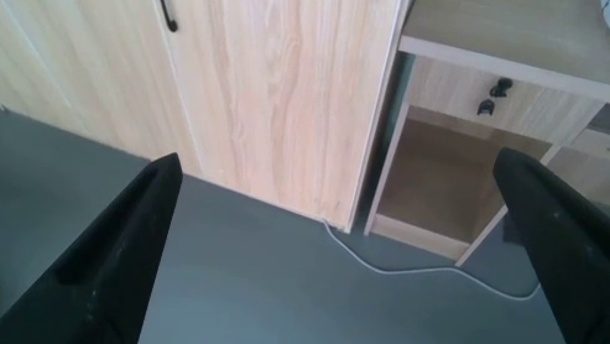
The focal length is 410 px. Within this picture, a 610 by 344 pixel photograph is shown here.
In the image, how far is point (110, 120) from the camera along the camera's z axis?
1114 millimetres

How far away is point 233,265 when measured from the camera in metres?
1.115

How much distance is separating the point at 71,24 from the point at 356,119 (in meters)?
0.647

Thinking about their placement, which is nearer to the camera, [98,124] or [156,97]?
[156,97]

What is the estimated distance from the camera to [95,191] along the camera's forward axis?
3.949 ft

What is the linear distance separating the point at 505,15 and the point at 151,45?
665 mm

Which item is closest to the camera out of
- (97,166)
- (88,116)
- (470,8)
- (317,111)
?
(470,8)

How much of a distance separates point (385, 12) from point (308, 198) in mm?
547

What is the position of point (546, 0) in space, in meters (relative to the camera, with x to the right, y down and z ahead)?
(0.416, -0.295, 0.719)

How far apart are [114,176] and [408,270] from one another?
3.008ft

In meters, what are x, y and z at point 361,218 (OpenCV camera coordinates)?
(0.164, 0.136, 1.181)

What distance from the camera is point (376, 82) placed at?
2.379ft

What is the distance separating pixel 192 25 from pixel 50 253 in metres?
0.750

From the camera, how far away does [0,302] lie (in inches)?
39.27

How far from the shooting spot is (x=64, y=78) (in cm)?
103.7

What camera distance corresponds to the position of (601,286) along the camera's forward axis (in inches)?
3.31

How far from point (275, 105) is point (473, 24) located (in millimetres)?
393

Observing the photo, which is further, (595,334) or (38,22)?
(38,22)

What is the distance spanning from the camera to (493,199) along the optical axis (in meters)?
0.989

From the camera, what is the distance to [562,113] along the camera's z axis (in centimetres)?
66.9

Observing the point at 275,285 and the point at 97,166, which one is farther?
the point at 97,166

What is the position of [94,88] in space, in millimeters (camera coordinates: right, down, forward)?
(-529, -209, 1024)

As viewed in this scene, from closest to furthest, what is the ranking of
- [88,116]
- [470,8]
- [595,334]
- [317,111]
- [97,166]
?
[595,334]
[470,8]
[317,111]
[88,116]
[97,166]
